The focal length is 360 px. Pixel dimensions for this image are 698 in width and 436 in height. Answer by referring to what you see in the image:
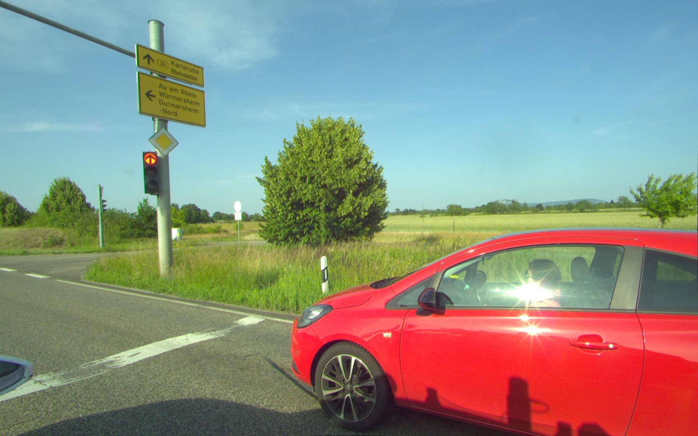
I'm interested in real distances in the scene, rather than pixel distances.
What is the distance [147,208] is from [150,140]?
2337 cm

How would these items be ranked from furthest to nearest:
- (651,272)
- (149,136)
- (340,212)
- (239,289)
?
(340,212)
(149,136)
(239,289)
(651,272)

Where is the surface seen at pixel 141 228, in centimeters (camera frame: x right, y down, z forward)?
(-1744, 29, 2997)

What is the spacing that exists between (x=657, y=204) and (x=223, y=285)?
24423mm

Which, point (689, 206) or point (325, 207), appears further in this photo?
point (689, 206)

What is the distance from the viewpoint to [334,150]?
18.1 metres

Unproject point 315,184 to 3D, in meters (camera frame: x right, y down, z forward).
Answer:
(-1.70, -1.91, 17.61)

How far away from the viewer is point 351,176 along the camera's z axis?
17246 mm

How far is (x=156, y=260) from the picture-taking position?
10864 mm

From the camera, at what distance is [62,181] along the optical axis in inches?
1510

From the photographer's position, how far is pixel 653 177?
21.6 meters

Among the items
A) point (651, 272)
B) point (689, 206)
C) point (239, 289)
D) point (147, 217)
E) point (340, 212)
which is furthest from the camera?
point (147, 217)

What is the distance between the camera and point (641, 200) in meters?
21.8

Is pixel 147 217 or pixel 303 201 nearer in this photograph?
pixel 303 201

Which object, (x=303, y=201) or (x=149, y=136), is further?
(x=303, y=201)

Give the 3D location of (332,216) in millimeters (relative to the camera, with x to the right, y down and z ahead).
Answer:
(-821, -398, 17049)

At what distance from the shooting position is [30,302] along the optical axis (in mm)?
7274

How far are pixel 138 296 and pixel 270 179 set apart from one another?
10.8 m

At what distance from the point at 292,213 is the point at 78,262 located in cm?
929

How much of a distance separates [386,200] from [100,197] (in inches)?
719

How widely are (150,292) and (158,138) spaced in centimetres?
430

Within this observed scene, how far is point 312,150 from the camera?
17629 mm

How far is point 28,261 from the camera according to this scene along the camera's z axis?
15933 millimetres
